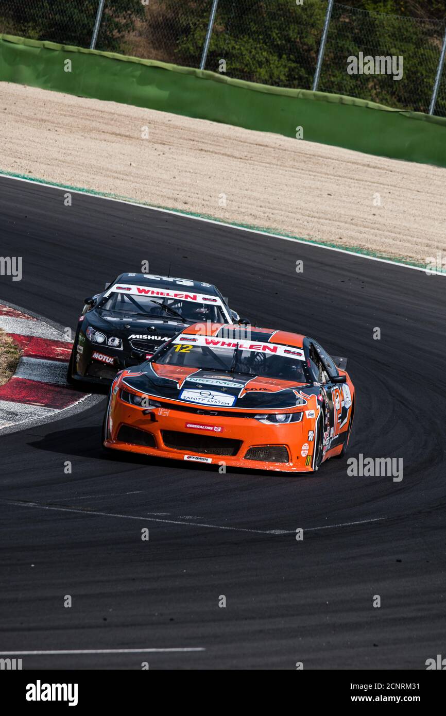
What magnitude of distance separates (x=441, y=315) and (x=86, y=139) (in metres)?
12.5

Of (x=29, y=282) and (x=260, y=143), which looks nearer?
(x=29, y=282)

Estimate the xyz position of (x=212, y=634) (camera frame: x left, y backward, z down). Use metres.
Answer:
(0.05, -5.36, 1.34)

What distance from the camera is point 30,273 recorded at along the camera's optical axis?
1644cm

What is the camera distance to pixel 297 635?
17.8 feet

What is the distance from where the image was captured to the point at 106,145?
2609 cm

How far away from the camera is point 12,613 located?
17.6ft

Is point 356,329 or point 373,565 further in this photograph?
point 356,329

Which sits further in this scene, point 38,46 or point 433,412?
point 38,46

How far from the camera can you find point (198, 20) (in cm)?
2717

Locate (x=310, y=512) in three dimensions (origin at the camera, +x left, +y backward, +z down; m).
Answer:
(-0.61, -7.75, 1.09)

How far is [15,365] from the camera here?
1198cm

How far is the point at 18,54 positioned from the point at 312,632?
2543 cm

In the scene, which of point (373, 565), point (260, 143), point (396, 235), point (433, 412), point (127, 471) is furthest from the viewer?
point (260, 143)

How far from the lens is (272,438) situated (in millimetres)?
8531

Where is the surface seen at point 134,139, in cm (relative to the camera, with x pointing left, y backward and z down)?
(214, -2658, -526)

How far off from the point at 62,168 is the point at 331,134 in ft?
21.9

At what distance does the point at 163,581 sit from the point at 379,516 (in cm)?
235

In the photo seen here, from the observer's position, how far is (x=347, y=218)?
22.7 metres

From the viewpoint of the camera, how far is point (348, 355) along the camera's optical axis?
14047 mm

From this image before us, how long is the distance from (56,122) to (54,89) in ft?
6.67

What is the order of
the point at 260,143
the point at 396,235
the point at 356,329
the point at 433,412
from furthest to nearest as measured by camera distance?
the point at 260,143, the point at 396,235, the point at 356,329, the point at 433,412
